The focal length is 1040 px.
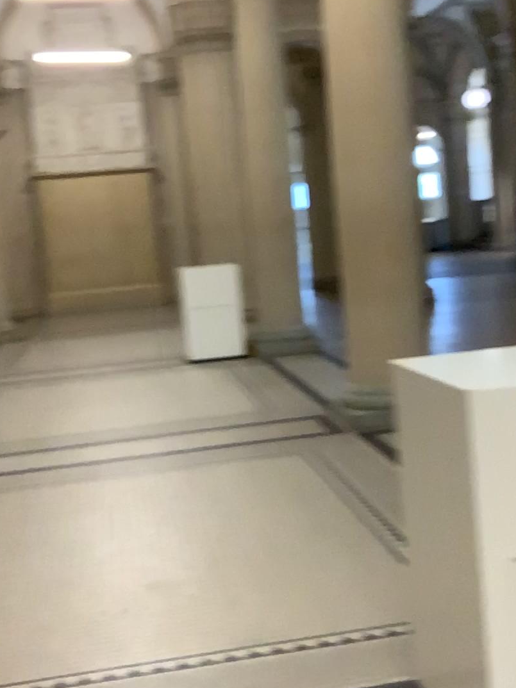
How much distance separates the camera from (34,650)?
3.66 meters

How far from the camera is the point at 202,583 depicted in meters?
4.15

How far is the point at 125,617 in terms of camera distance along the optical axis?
153 inches

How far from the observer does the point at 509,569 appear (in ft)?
8.15

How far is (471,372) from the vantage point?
8.52ft

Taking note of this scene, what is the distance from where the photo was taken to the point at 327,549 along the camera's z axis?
4421mm

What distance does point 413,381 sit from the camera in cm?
272
